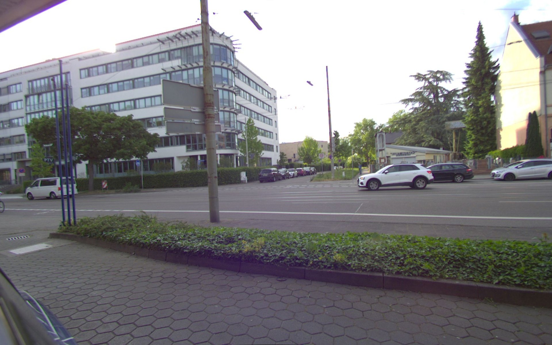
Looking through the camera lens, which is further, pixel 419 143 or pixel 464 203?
pixel 419 143

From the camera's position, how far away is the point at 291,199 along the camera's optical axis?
1573 centimetres

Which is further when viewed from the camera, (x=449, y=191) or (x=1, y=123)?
(x=1, y=123)

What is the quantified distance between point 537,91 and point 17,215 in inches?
1645

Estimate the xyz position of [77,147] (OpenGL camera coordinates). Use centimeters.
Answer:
(-2083, 246, -3080)

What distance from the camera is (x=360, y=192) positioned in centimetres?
1739

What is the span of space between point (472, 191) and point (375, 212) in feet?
25.6

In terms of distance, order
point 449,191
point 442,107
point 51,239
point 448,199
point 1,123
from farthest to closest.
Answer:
point 442,107
point 1,123
point 449,191
point 448,199
point 51,239

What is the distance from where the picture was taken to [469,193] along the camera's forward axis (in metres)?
14.0

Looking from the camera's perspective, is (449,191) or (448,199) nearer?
(448,199)

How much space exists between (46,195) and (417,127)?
69492 mm

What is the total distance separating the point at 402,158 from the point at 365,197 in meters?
31.1

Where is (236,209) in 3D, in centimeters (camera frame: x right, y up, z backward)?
(-158, -167, -1289)

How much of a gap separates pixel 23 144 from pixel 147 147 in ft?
130

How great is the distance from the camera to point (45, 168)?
48.1m

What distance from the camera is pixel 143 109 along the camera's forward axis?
146ft

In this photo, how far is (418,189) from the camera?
57.4 feet

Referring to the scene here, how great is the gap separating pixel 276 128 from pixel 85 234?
68.0 meters

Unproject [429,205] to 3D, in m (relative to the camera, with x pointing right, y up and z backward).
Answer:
(6.05, -1.27, -11.03)

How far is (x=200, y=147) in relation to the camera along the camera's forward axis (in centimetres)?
4391

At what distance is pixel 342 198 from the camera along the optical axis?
14.7 metres

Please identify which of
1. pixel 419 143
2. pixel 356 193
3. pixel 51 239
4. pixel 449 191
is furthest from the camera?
pixel 419 143

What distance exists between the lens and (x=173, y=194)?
2536 cm
